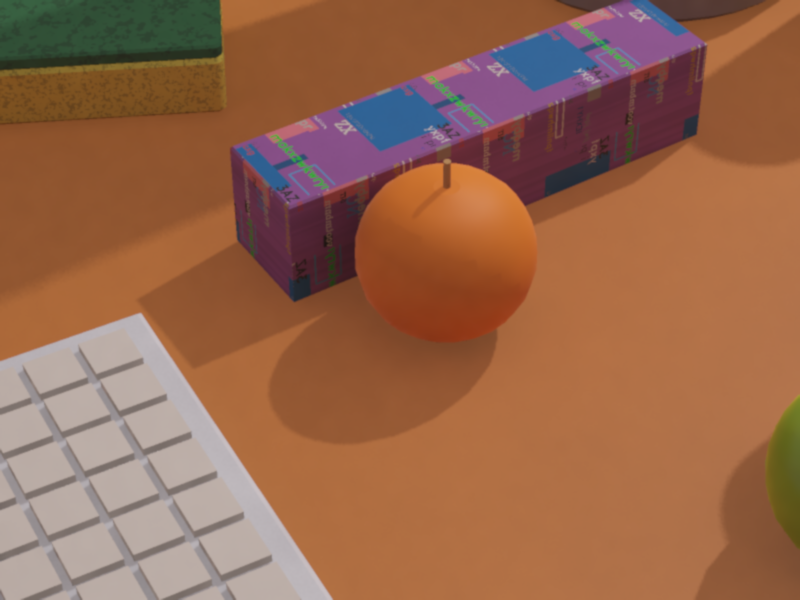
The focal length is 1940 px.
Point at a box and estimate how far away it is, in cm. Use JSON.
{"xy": [475, 116], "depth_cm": 67.7}
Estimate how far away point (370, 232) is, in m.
0.63
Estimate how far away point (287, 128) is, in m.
0.67
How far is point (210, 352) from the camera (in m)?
0.65
